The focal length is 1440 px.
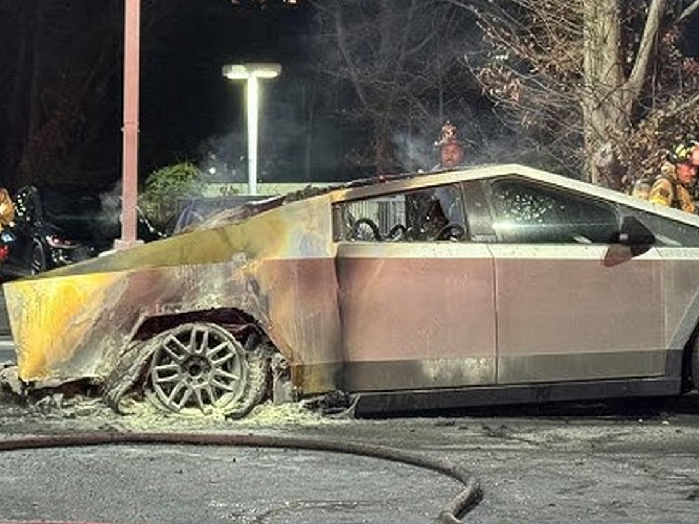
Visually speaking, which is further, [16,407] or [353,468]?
[16,407]

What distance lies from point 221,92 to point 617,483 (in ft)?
105

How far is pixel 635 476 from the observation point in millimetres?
6712

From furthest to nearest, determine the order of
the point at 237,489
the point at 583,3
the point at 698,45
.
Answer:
1. the point at 698,45
2. the point at 583,3
3. the point at 237,489

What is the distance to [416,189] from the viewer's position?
8.12m

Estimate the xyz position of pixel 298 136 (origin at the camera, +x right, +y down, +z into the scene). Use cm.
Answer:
(-124, -309, 3554)

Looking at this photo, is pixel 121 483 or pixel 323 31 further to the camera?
pixel 323 31

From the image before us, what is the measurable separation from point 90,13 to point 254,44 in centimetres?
438

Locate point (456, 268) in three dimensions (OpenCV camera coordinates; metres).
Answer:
(0.59, 0.04, 7.91)

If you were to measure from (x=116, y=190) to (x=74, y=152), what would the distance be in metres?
10.5

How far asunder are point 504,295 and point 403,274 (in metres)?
0.59

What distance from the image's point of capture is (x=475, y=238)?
8.05m

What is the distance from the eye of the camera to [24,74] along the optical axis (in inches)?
1415

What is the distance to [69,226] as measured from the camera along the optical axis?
20180 millimetres

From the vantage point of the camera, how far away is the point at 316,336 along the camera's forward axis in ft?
25.7

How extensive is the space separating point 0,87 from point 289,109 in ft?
23.9

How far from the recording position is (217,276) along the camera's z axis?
313 inches

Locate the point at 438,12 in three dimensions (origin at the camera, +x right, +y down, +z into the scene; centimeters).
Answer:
(183, -510, 2952)

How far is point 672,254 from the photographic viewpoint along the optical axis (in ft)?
27.0

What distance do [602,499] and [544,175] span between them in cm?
258

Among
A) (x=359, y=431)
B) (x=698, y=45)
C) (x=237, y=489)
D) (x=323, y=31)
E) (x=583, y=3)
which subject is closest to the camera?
(x=237, y=489)

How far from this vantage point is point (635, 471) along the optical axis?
6.82 m

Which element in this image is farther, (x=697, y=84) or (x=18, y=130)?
(x=18, y=130)
